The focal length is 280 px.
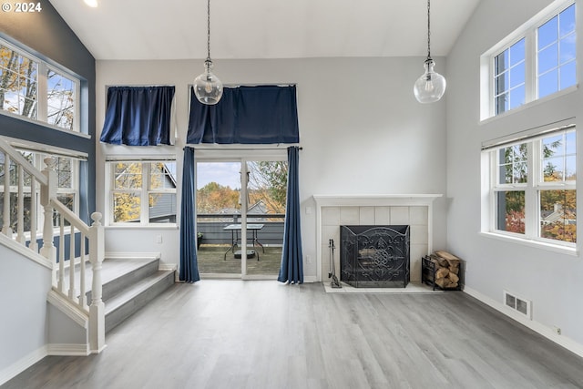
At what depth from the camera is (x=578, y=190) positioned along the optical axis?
97.5 inches

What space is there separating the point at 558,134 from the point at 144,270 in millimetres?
5352

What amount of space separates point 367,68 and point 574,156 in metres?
2.96

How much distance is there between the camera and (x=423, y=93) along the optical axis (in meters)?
2.62

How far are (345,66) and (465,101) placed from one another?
6.23ft

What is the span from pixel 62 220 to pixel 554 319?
4811mm

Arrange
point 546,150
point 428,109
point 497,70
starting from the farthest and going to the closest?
point 428,109, point 497,70, point 546,150

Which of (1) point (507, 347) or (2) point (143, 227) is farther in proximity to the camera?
(2) point (143, 227)

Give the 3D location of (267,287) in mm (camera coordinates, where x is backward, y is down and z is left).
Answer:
(-4281, 1445, 375)

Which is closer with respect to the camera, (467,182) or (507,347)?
(507,347)

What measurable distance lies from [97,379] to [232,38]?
4438 mm

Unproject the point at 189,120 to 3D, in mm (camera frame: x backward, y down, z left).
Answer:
(-4586, -1229, 1692)

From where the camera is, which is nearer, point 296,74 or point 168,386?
point 168,386

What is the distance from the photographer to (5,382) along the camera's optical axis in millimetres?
2086

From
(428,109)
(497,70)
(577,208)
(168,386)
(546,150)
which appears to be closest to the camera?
(168,386)

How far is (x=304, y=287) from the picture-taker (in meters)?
4.27

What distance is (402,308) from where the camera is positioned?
3.50 metres

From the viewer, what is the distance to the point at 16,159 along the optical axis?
2314 millimetres

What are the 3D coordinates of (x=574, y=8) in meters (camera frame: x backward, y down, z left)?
(-2.65, -1.79, -2.72)

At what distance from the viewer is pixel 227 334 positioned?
2.83m

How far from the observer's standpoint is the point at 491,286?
3.55 metres

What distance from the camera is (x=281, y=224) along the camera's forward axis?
4734 mm

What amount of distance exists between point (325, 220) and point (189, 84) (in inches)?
127
